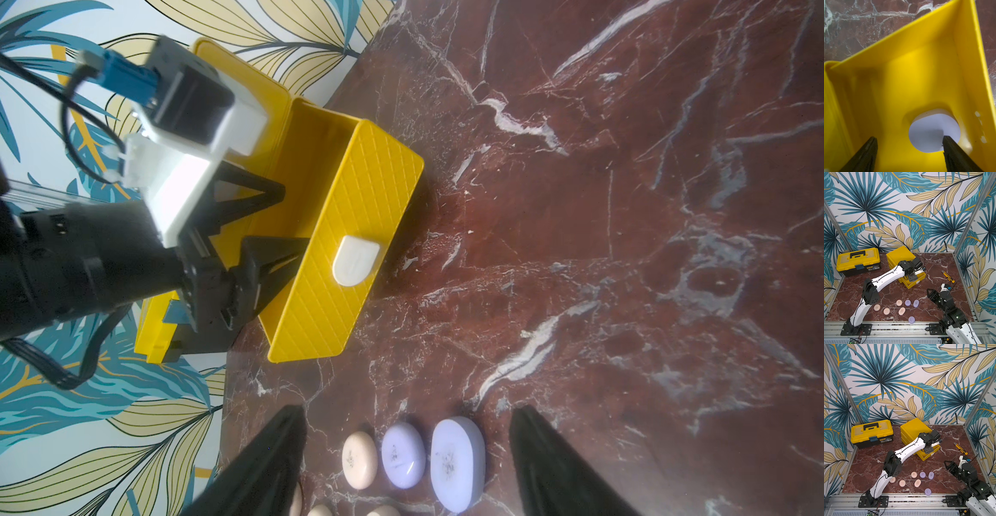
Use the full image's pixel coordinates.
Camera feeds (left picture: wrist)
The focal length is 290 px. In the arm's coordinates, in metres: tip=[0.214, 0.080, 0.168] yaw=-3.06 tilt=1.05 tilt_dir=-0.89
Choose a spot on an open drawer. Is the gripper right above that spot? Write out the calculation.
Open drawer: at (356, 187)
Going straight down, the gripper lands at: (568, 390)
Offset right in the picture: about -0.079 m
Offset up in the picture: about 0.127 m
Picture right, in the arm's axes = (cos(yaw), sin(yaw)) = (cos(-3.06), sin(-3.06)) = (-0.997, -0.082)
Picture up, in the arm's axes = (-sin(yaw), cos(yaw)) = (0.082, -0.997)
Move = offset right * picture right + offset up * picture up = -0.079 * (-0.997, -0.082) + 0.127 * (0.082, -0.997) = (0.089, -0.120) m
New position = tip + move = (0.214, 0.080) + (0.089, -0.120) = (0.303, -0.040) m
Distance to move = sqrt(0.089^2 + (-0.120)^2) = 0.149 m
Lined up (within 0.02 m)? 0.149 >= 0.02, so no
